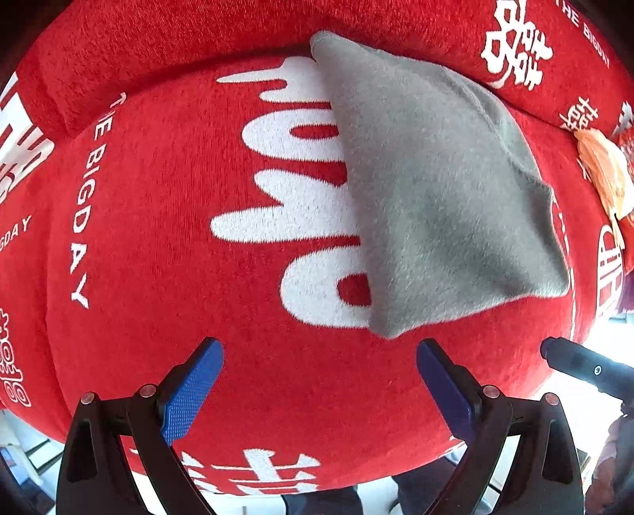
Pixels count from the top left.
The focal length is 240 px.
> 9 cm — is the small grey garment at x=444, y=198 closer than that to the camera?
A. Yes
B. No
B. No
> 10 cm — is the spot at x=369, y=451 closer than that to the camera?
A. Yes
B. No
B. No
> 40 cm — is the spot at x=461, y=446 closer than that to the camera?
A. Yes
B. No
A. Yes
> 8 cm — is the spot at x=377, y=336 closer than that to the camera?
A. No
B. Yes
A. No
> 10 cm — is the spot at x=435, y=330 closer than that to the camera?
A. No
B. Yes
A. No
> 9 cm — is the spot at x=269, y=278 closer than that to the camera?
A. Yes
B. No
B. No
